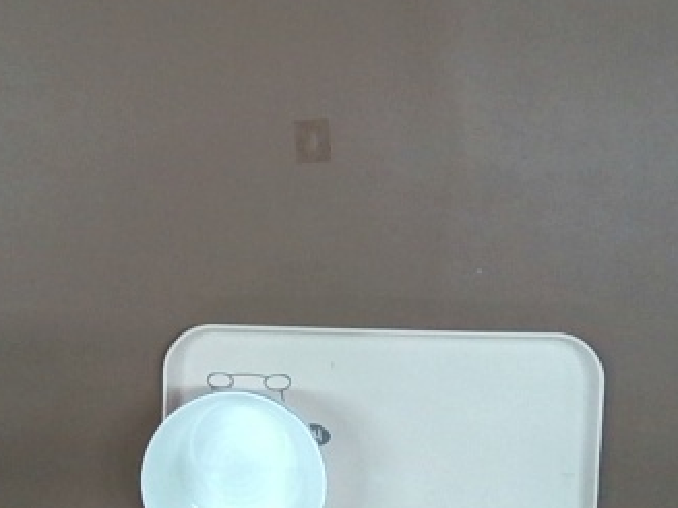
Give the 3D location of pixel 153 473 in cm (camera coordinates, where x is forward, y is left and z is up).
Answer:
(50.9, 12.1, -14.4)

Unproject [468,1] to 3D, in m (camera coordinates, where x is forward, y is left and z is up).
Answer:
(0.564, -0.087, 0.173)

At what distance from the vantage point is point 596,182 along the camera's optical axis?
1.878 feet

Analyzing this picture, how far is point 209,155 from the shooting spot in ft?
1.822

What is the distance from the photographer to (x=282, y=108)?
0.558m

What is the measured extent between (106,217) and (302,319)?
0.155 m

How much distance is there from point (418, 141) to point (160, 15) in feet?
0.652

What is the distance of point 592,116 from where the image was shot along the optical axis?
57.1cm

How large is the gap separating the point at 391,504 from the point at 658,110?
0.332 m

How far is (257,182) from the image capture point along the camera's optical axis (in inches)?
21.96

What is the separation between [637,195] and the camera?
0.574 meters

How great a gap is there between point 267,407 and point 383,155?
0.190 meters

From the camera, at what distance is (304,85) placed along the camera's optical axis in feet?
1.832

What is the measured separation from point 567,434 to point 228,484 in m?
0.240

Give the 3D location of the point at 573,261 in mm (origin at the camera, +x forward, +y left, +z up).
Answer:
(573, -162, -6)

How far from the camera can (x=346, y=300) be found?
1.848 ft

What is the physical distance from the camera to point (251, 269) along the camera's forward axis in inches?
22.00

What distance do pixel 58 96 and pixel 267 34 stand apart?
151mm
